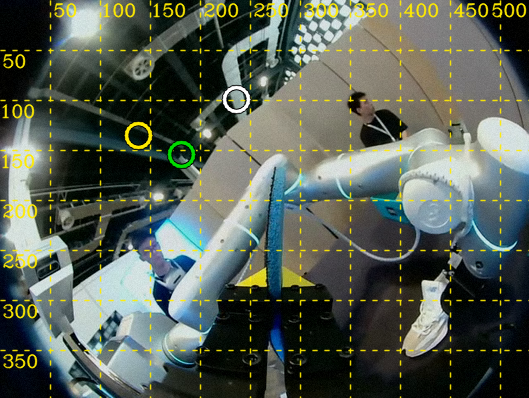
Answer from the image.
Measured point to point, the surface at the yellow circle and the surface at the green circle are 6.9 ft apart.
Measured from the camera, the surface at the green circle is 19.3 ft away.
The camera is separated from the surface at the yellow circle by 12.8 ft.
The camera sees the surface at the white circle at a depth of 16.8 ft.
